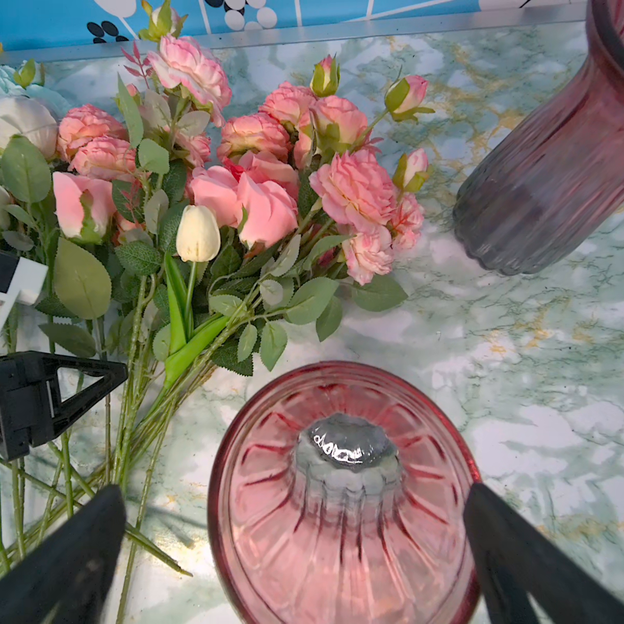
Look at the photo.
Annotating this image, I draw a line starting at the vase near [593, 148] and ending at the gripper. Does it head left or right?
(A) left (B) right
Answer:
A
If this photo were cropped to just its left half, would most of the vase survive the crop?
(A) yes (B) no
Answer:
B
